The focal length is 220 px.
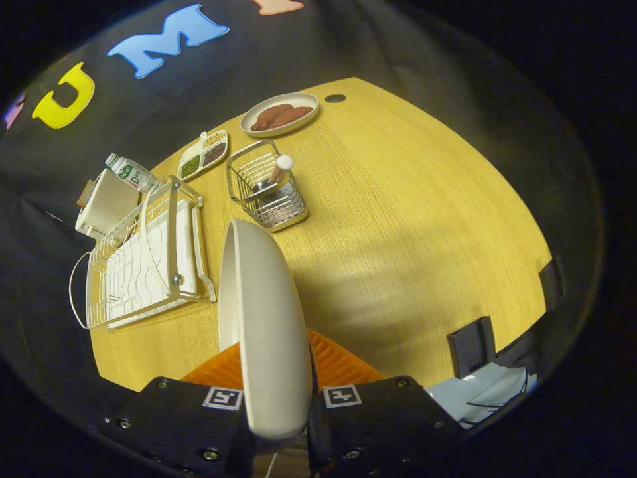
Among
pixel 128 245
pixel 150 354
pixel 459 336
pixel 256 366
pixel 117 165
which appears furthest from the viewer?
pixel 128 245

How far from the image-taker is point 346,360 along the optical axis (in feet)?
0.307

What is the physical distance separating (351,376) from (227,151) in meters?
0.538

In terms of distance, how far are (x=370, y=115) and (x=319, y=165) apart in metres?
0.191

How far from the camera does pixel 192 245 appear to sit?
32.6 centimetres

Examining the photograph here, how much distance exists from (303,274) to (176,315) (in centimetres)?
24.0

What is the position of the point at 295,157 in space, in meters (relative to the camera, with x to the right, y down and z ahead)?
(-0.037, -0.170, 0.369)

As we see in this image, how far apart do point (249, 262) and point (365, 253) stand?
0.633 feet

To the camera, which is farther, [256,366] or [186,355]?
[186,355]

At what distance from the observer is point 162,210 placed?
1.344 ft

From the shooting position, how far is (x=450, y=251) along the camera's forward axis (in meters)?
0.235

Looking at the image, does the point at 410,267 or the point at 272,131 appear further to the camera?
the point at 272,131

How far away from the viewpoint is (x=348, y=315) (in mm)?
235

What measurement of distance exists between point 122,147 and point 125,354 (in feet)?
2.611

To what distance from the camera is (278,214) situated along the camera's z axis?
0.286 m

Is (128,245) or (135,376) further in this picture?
(128,245)

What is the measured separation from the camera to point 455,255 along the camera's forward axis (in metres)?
0.231

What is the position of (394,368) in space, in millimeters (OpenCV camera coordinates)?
(93, 163, 192)

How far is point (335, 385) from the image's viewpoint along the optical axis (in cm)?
7.2

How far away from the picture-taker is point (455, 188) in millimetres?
265

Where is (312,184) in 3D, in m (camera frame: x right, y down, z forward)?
(-0.007, -0.098, 0.330)

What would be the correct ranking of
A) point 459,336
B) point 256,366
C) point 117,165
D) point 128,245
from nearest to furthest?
1. point 256,366
2. point 459,336
3. point 117,165
4. point 128,245

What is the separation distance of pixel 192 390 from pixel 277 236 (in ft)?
0.869
